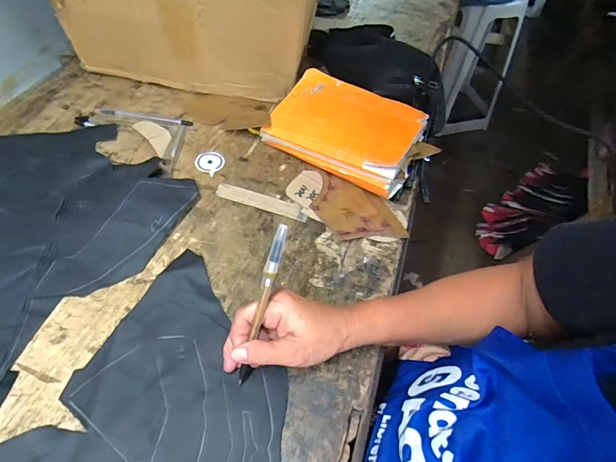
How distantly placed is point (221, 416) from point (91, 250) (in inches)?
9.35

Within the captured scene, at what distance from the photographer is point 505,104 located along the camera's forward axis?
178.4 cm

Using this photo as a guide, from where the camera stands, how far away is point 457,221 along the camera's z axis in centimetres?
148.0

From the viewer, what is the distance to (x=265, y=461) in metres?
0.317

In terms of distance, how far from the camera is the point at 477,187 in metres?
1.563

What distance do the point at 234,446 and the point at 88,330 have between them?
0.187 metres

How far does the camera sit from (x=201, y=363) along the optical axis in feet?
1.180

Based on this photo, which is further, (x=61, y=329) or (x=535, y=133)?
(x=535, y=133)

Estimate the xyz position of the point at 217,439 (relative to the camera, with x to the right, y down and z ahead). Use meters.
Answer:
(-0.078, 0.180, 0.322)

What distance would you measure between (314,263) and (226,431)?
0.194 meters

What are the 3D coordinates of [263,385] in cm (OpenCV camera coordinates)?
(-4.2, 14.4, 34.9)

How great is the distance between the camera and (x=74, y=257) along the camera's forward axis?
416mm

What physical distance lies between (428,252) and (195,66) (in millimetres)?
1084

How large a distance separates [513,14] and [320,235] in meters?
1.429

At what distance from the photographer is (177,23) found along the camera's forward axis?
1.667ft

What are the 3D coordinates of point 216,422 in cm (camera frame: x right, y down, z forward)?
(-8.1, 16.9, 32.9)

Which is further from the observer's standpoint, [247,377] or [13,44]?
[13,44]

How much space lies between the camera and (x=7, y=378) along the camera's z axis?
344mm

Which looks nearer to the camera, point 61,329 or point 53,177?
point 61,329

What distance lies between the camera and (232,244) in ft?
1.471

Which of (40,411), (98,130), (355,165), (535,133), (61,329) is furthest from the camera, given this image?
(535,133)

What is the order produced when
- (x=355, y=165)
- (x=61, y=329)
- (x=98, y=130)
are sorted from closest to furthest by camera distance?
(x=61, y=329) → (x=355, y=165) → (x=98, y=130)

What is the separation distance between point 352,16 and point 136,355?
0.788 metres
